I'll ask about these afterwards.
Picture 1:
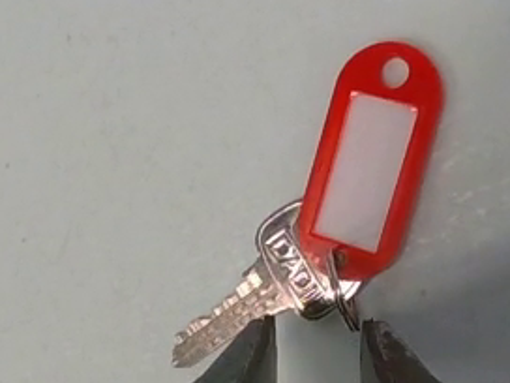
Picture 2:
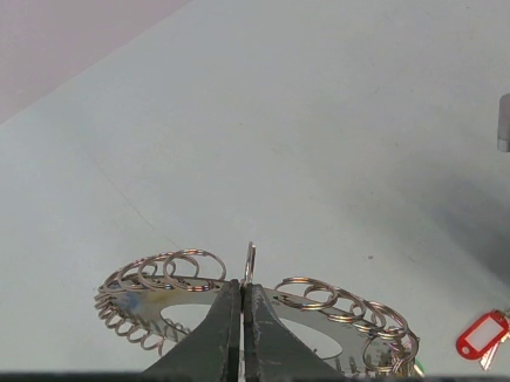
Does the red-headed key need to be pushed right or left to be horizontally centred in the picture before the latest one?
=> Left.
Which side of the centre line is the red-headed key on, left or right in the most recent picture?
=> Right.
